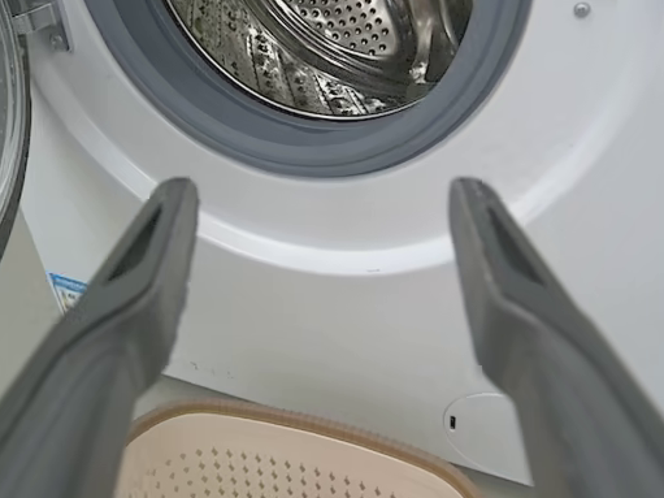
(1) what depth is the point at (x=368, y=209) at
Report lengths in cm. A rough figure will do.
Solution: around 51 centimeters
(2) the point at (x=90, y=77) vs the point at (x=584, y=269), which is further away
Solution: the point at (x=90, y=77)
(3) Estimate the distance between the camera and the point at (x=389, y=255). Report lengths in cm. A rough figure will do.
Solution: around 52 centimeters
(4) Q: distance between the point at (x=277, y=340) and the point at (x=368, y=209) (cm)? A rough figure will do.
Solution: around 18 centimeters
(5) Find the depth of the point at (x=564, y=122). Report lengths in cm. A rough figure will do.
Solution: around 40 centimeters
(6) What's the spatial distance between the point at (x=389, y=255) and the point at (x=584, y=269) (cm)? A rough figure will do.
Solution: around 15 centimeters
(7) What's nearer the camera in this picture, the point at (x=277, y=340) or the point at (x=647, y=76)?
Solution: the point at (x=647, y=76)
